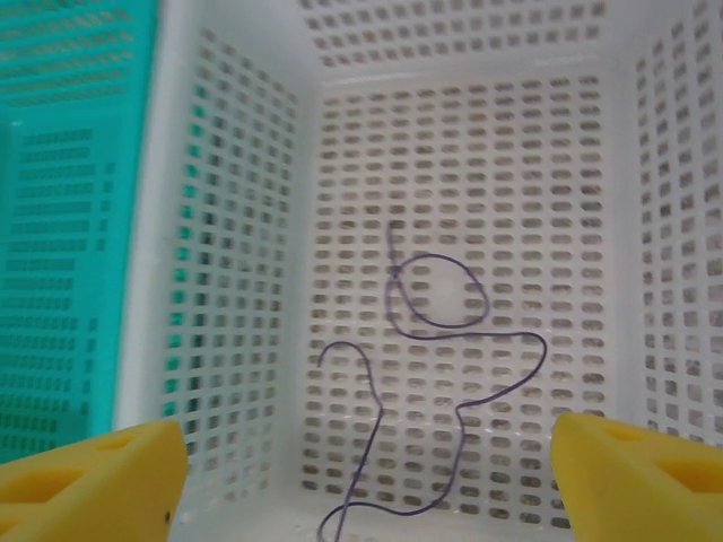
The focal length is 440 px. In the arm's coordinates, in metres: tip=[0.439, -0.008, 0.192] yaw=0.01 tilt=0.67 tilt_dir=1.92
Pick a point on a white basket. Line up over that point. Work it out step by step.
White basket: at (536, 140)
Going straight down, the gripper lands at: (440, 382)
Offset right in the picture ≈ 0.063 m
Offset up in the picture ≈ 0.139 m
Picture right, in the arm's axes = (cos(yaw), sin(yaw)) = (cos(0.01), sin(0.01)) = (1.000, 0.010)
Picture up, in the arm's axes = (-sin(yaw), cos(yaw)) = (-0.010, 1.000)
Move = offset right × picture right + offset up × picture up = 0.063 × (1.000, 0.010) + 0.139 × (-0.010, 1.000) = (0.062, 0.140) m
New position = tip + move = (0.439, -0.008) + (0.062, 0.140) = (0.501, 0.132) m
Length of the move = √(0.062² + 0.140²) = 0.153 m
Lined up already (within 0.02 m)? 0.153 ≥ 0.02, so no
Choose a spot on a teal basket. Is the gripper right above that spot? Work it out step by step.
Teal basket: at (76, 57)
Going straight down, the gripper lands at: (440, 382)
Offset right in the picture ≈ -0.232 m
Offset up in the picture ≈ 0.222 m
Picture right, in the arm's axes = (cos(yaw), sin(yaw)) = (cos(0.01), sin(0.01)) = (1.000, 0.010)
Picture up, in the arm's axes = (-sin(yaw), cos(yaw)) = (-0.010, 1.000)
Move = offset right × picture right + offset up × picture up = -0.232 × (1.000, 0.010) + 0.222 × (-0.010, 1.000) = (-0.234, 0.220) m
New position = tip + move = (0.439, -0.008) + (-0.234, 0.220) = (0.205, 0.212) m
Length of the move = √((-0.234)² + 0.220²) = 0.321 m
Lined up (within 0.02 m)? 0.321 ≥ 0.02, so no
